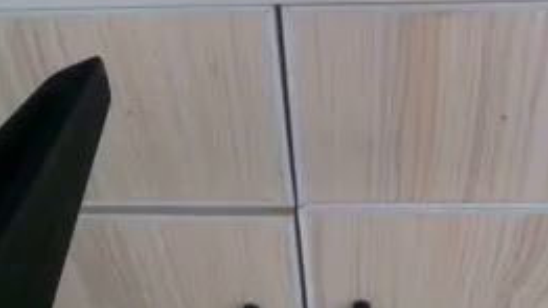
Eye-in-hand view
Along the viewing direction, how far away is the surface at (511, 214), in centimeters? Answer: Somewhere near 39.9 cm.
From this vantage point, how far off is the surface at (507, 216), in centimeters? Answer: 40.1 cm.
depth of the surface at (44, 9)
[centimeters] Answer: Its depth is about 30.9 cm.
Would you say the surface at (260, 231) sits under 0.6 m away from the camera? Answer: Yes.
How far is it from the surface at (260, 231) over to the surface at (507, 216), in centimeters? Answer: ~14.8 cm
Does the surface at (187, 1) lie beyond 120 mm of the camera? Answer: Yes.
